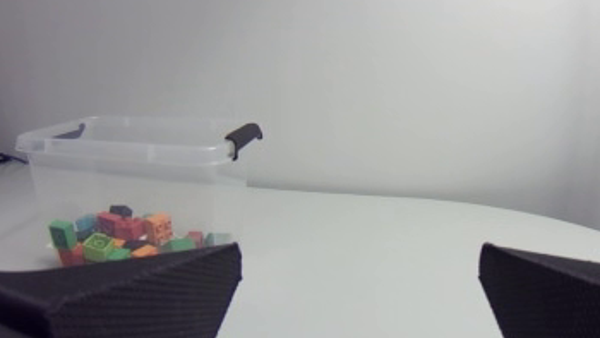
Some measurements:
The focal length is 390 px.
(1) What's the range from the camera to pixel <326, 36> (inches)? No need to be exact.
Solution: Pixel <326, 36> sits about 29 inches away.
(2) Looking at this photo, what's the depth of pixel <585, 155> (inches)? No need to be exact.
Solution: Depth: 28 inches.
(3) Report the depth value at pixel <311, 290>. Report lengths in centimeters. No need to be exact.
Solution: Around 45 centimeters.
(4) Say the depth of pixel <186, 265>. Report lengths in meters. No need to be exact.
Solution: It's 0.08 meters away.
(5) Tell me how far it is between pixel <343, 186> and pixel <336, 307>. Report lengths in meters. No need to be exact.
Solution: It's about 0.43 meters.
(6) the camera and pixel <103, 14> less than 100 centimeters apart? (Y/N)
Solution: Y.
